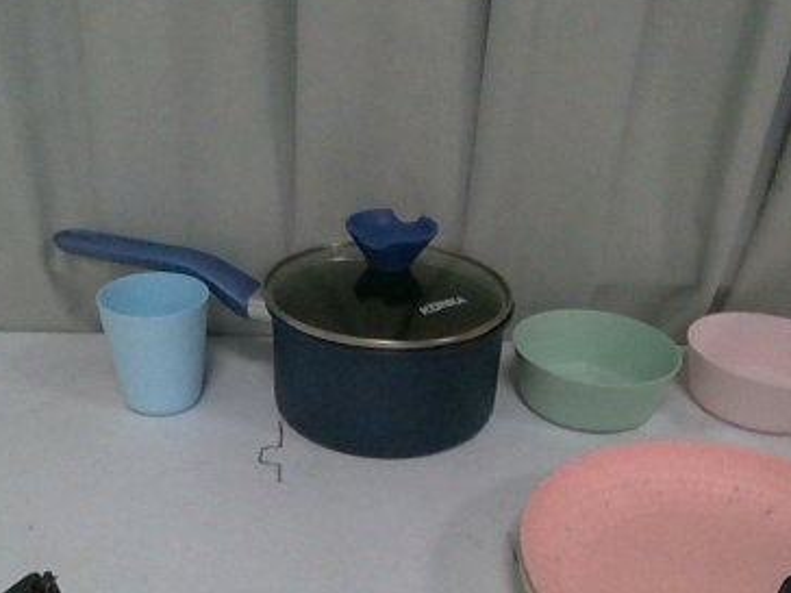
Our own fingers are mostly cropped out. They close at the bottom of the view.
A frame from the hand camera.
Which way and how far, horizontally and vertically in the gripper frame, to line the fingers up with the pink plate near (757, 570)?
23.0 centimetres to the right; 24.8 centimetres down
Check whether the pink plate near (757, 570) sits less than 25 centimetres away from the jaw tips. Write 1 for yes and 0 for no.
0
